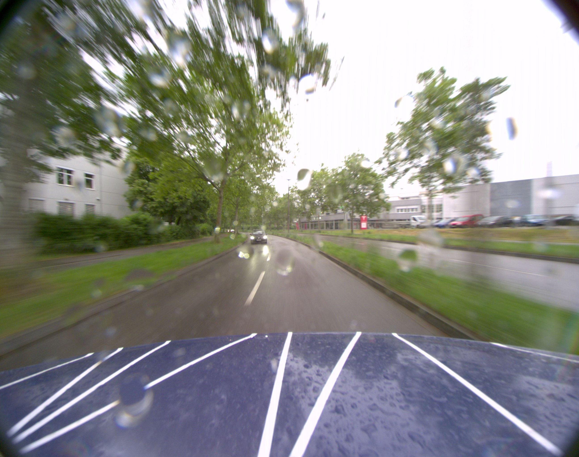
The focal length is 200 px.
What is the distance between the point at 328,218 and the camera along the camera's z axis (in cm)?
6354

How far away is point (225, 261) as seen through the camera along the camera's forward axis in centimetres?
1130

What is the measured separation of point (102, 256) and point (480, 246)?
17267mm

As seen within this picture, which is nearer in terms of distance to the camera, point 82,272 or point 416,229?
point 82,272

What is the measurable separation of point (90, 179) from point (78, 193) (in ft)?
8.11

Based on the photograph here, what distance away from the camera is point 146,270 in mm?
7231

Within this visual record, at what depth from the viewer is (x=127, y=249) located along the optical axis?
1607 centimetres

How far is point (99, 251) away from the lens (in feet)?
45.9

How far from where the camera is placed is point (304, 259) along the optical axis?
10673 mm

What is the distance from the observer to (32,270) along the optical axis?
15.5 feet

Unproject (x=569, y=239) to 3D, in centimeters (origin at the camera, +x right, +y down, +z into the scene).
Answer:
(1801, 57, 1312)

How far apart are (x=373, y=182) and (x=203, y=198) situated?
26.9 m

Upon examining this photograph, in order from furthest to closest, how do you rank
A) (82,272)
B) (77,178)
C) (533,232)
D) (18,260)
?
(77,178) → (533,232) → (82,272) → (18,260)

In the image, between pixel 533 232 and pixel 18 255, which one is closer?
pixel 18 255

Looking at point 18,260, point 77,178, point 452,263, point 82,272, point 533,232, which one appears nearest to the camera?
point 18,260

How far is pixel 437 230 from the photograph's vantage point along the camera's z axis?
79.3 feet

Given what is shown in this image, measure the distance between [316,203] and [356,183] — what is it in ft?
60.1

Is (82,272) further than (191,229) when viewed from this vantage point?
No

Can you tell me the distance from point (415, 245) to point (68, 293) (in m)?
18.3

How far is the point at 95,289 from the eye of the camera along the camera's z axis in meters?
5.42

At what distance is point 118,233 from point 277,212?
57436 mm

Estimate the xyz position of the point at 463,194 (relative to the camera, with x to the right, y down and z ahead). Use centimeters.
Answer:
(4136, -865, 4866)

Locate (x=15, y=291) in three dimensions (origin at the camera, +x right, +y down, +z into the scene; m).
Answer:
(-5.71, 1.26, 4.22)
